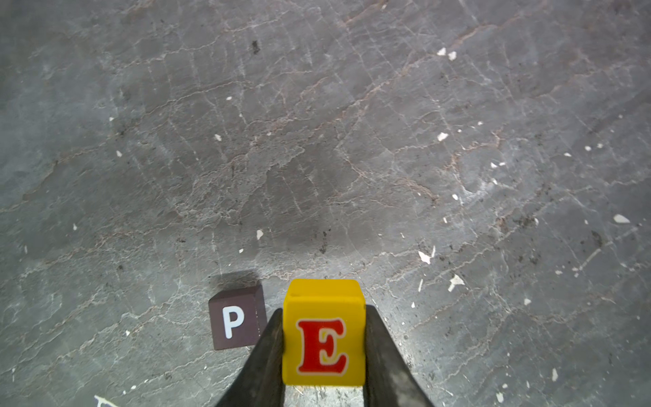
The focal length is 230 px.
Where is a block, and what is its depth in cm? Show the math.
Position in the image: (324, 307)
Edge pixels: (283, 332), (363, 333)
Span in pixels = √((363 − 283)² + (333 − 332)²) = 80 px
Real span ≈ 2.7 cm
Depth = focal length × real span / span in pixels = 230 × 2.7 / 80 = 7.8 cm
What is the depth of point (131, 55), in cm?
15.8
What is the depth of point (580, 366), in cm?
14.1
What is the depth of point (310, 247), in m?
0.150
